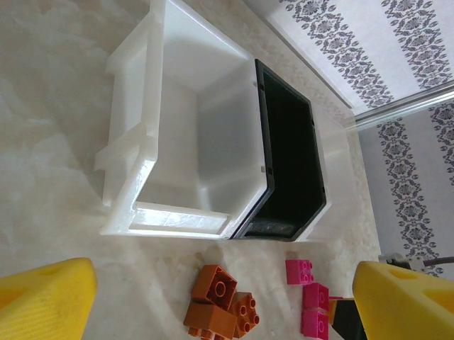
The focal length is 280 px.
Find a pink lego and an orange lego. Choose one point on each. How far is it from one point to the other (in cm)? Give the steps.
Pink lego: pixel (299, 274), depth ≈ 36.0 cm
Orange lego: pixel (242, 308), depth ≈ 26.8 cm
Offset across the image ≈ 8.0 cm
Depth offset = 36.0 - 26.8 = 9.2 cm
Distance = √(offset across the image² + depth offset²) = √(8.0² + 9.2²) = 12.2 cm
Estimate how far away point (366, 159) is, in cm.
84.5
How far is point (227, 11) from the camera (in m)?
0.429
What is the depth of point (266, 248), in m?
0.352
